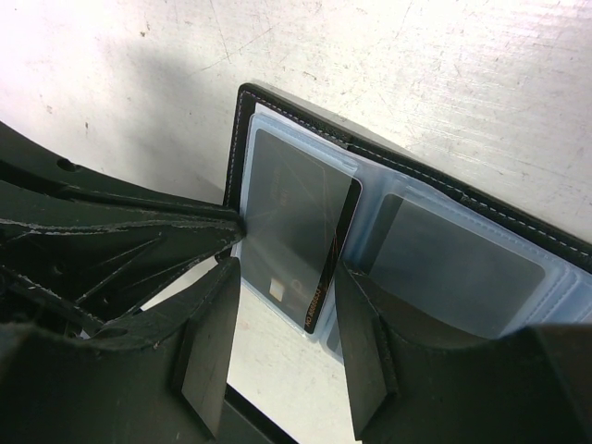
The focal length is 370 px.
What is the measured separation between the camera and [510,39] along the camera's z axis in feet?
0.33

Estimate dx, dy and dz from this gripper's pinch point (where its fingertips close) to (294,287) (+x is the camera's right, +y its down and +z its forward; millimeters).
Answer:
(3, 14, 30)

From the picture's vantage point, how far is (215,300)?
0.325 ft

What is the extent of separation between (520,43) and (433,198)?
51mm

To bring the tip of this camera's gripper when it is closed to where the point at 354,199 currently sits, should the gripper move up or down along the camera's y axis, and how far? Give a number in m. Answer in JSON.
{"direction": "up", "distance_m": 0.027}

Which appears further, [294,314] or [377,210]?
[294,314]

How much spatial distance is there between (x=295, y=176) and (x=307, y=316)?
0.237 feet

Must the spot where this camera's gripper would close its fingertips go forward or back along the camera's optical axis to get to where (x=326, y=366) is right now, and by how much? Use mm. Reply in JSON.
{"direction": "forward", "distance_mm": 45}

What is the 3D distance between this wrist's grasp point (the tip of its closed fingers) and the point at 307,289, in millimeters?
30

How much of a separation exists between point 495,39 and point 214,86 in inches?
4.63

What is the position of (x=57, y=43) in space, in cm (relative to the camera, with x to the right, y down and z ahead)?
(-15.6, -11.7, 23.8)

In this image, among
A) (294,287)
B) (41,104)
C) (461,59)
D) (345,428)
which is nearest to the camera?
(461,59)

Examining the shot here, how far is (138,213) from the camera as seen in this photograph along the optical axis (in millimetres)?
157

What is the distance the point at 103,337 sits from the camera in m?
0.07

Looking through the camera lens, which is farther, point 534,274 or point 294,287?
point 294,287

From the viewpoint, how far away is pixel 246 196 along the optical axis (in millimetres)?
179

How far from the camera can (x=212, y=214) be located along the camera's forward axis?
174 millimetres

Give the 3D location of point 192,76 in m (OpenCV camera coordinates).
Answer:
(-0.049, -0.070, 0.177)

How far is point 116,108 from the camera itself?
0.23 meters

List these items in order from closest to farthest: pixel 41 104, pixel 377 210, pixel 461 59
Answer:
1. pixel 461 59
2. pixel 377 210
3. pixel 41 104

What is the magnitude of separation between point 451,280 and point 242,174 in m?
0.10

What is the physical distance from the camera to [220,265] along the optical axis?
0.13m

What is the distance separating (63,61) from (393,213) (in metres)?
0.24

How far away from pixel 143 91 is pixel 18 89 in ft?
0.58

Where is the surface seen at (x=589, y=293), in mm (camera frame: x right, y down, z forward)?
(90, 22, 110)

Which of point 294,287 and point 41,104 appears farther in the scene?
point 41,104

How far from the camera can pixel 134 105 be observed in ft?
0.70
